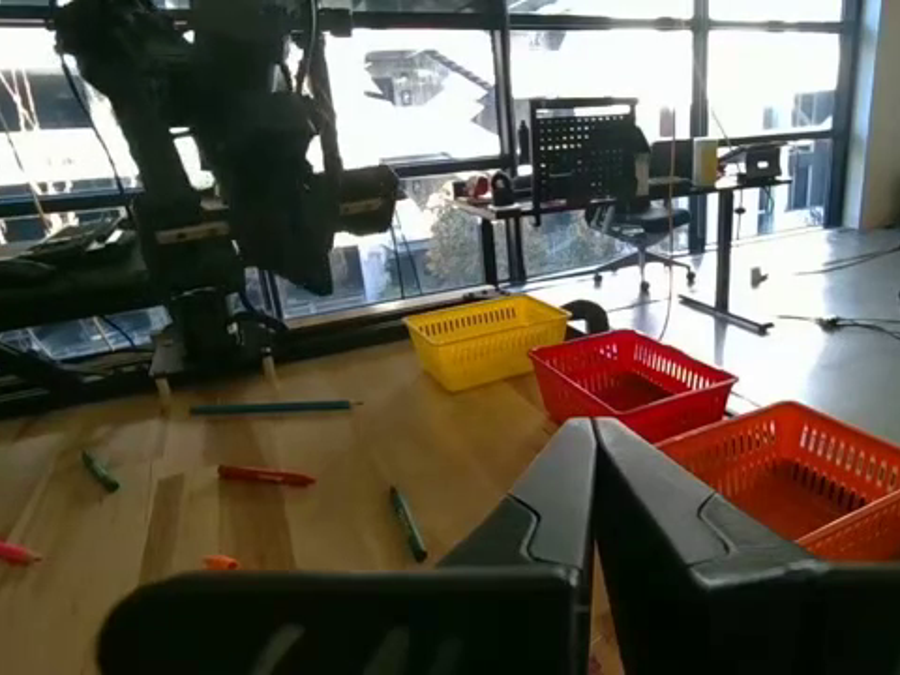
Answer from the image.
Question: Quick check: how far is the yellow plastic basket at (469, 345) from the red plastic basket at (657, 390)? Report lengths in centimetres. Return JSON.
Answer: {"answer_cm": 18.2}

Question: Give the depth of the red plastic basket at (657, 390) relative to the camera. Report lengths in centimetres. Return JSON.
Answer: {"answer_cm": 55.5}

